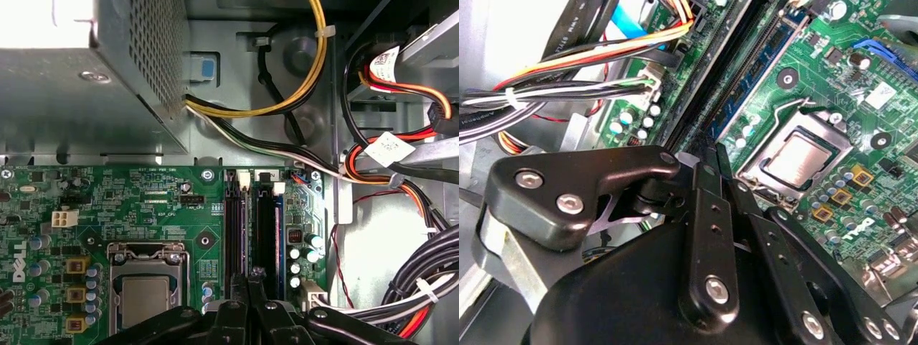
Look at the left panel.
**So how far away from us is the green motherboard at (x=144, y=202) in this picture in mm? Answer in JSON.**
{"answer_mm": 190}

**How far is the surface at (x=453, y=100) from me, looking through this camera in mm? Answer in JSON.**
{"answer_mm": 198}

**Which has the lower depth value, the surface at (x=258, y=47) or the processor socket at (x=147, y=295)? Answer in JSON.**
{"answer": "processor socket at (x=147, y=295)"}

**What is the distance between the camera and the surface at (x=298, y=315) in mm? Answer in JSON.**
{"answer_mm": 105}

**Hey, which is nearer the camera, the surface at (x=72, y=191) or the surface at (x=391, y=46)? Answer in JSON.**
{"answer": "surface at (x=391, y=46)"}

